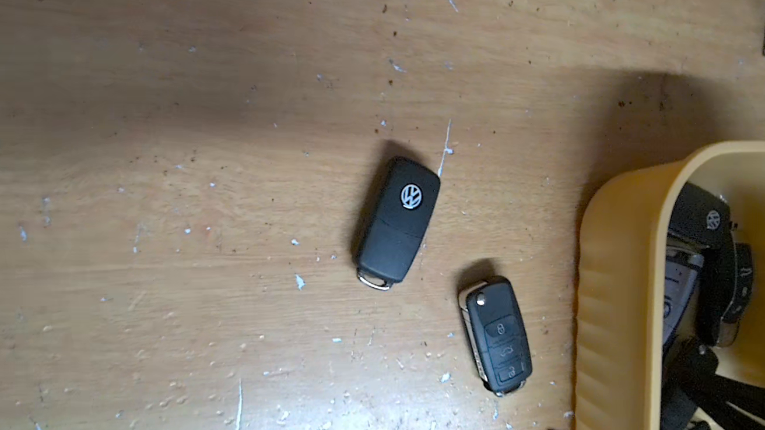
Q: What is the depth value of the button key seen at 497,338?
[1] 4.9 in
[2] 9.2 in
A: [2] 9.2 in
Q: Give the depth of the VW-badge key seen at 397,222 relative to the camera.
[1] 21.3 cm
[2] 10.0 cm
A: [1] 21.3 cm
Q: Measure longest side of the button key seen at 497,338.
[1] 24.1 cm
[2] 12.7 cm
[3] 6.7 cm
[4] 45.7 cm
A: [3] 6.7 cm
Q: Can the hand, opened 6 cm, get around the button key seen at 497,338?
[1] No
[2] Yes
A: [2] Yes
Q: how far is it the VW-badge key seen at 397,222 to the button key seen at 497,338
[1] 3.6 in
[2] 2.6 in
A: [1] 3.6 in
